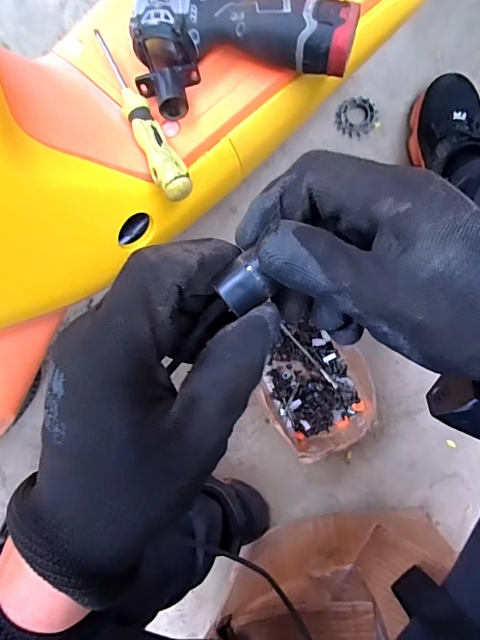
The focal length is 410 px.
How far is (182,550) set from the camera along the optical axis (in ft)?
1.428

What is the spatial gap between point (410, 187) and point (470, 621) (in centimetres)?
35.0

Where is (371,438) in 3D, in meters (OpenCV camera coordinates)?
(0.200, 0.181, 0.624)

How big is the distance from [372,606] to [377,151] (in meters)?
0.630

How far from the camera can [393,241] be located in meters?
0.156

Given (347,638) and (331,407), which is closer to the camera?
(347,638)

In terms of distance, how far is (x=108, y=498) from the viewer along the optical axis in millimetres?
146

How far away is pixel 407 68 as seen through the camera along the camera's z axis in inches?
26.56

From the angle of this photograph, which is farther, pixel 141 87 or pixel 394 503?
pixel 394 503

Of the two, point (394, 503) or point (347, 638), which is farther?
point (394, 503)

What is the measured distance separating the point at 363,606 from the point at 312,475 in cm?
20.7

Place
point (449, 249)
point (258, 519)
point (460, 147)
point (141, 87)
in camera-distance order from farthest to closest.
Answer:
point (258, 519) > point (460, 147) > point (141, 87) > point (449, 249)

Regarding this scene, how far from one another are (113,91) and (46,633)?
443 millimetres

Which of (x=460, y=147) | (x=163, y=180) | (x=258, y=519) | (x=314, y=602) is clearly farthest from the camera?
(x=258, y=519)

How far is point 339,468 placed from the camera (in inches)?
24.68

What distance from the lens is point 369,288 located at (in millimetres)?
149

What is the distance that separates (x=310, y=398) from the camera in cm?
62.9

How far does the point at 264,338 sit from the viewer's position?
171mm

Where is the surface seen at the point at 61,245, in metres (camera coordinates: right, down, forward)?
(-0.245, -0.102, 0.563)

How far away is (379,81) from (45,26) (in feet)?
2.030

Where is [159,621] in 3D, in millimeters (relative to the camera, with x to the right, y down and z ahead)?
(-123, 464, 630)

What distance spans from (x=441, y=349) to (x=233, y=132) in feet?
1.086

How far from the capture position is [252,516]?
583 mm
